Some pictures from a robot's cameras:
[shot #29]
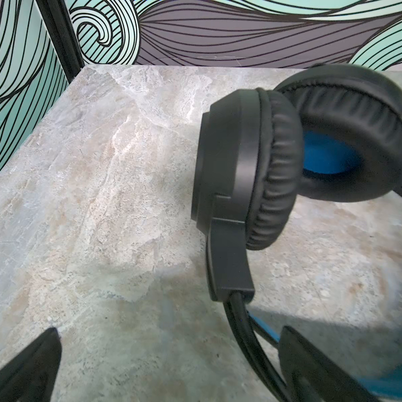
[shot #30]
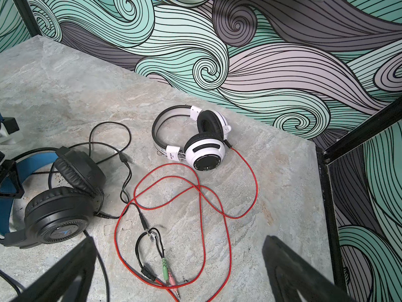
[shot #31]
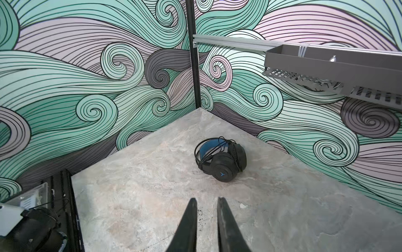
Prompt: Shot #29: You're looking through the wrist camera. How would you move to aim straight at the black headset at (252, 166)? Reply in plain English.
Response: Needs 4.4cm to the right and 5.3cm up to point at the black headset at (252, 166).

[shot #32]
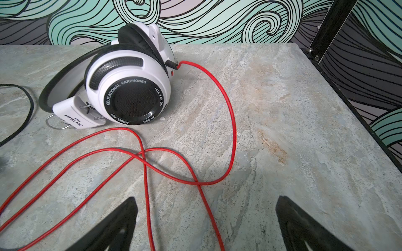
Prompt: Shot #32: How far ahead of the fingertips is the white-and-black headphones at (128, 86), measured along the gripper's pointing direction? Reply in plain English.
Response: 9.8cm forward.

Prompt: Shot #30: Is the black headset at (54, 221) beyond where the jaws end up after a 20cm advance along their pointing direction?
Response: no

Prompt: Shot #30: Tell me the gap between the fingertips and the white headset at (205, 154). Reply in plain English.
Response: The fingertips are 29.6cm from the white headset at (205, 154).

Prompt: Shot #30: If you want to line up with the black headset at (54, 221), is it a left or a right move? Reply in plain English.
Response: Looks like left.

